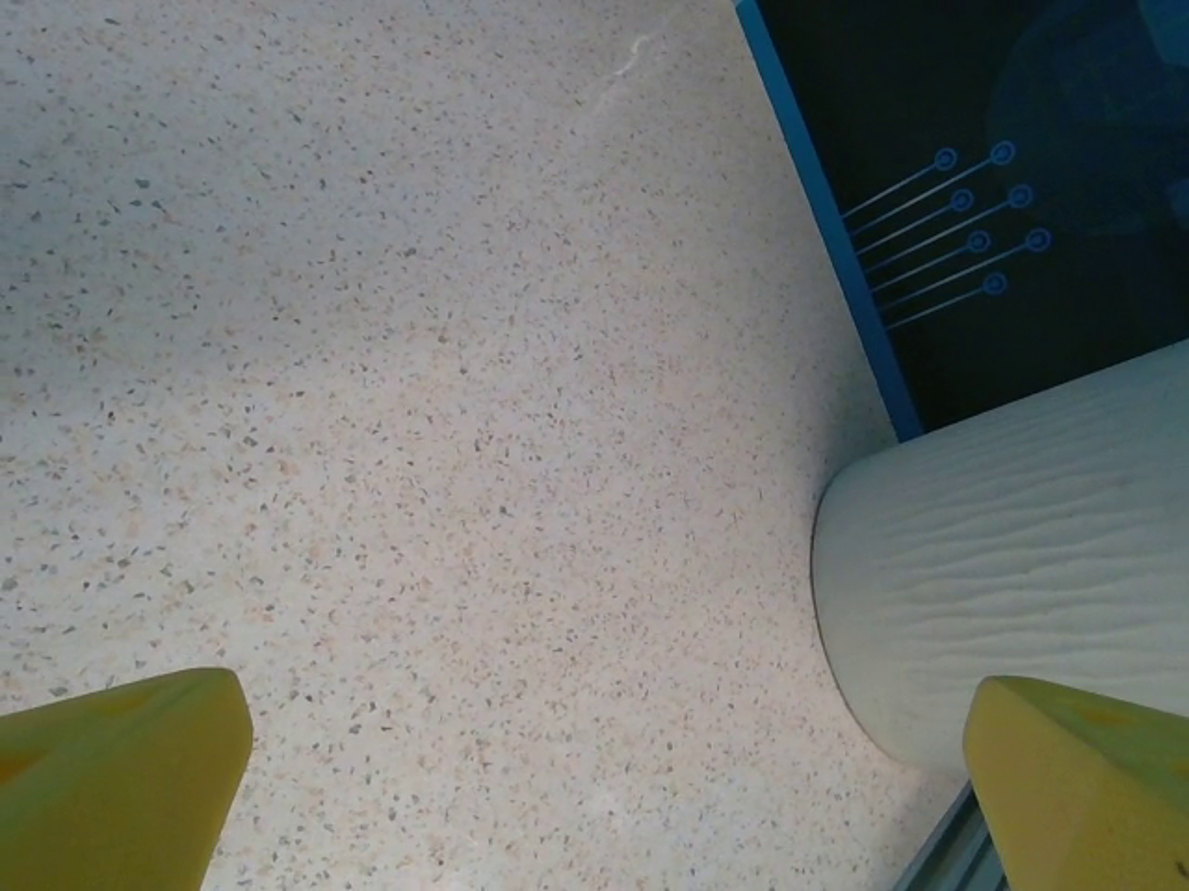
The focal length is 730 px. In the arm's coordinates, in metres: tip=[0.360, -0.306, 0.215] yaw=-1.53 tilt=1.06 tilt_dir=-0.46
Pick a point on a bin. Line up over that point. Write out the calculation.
Bin: at (1022, 555)
Where the gripper would land: (211, 730)
Offset right in the picture: about 0.328 m
Offset up in the picture: about 0.087 m
Picture right, in the arm's axes = (cos(yaw), sin(yaw)) = (cos(-1.53), sin(-1.53)) = (0.041, -0.999)
Picture up, in the arm's axes = (-sin(yaw), cos(yaw)) = (0.999, 0.041)
Move = offset right * picture right + offset up * picture up = 0.328 * (0.041, -0.999) + 0.087 * (0.999, 0.041) = (0.100, -0.324) m
Goal = tip + move = (0.360, -0.306) + (0.100, -0.324) = (0.460, -0.630) m
Distance to move = sqrt(0.100^2 + (-0.324)^2) = 0.339 m
Already lined up (within 0.02 m)? 0.339 >= 0.02, so no
